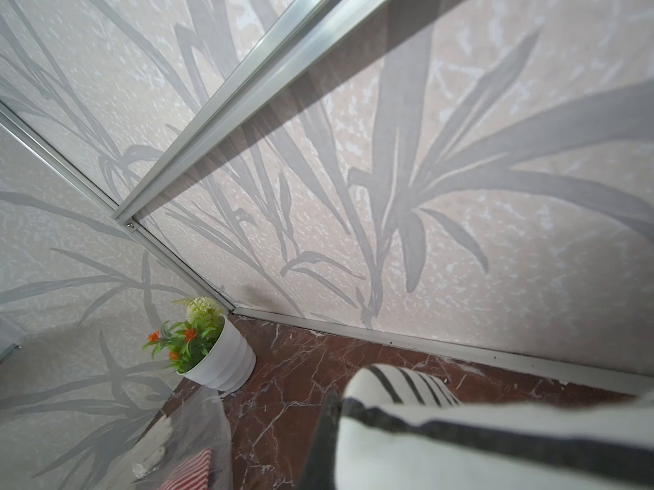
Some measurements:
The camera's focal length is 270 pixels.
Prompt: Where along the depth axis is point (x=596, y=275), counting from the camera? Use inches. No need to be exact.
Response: It's about 9in away.

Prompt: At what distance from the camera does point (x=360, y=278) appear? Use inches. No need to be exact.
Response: It's 17in away.

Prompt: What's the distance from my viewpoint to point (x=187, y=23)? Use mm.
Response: Looks like 259mm.

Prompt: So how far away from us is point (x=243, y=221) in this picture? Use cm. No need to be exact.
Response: The camera is 49cm from point (x=243, y=221).

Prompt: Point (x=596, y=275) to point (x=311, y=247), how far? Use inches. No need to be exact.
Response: Roughly 13in.

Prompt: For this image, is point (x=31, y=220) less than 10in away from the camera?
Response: no

